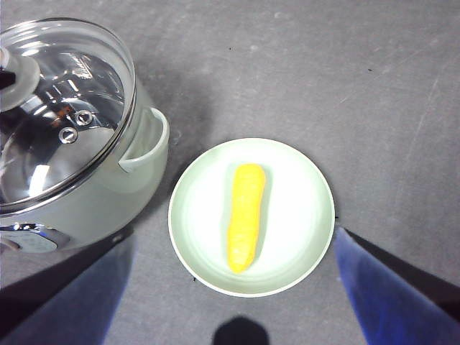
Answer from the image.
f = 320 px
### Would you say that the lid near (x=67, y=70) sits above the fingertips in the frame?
yes

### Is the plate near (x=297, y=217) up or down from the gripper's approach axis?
down

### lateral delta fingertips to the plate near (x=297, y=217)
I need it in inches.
right by 3.0 inches

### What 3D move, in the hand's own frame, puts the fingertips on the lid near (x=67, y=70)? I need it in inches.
left by 8.4 inches, up by 1.7 inches, forward by 12.7 inches

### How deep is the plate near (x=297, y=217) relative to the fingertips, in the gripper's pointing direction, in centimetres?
23.6 centimetres

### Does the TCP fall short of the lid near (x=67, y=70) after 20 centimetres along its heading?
yes

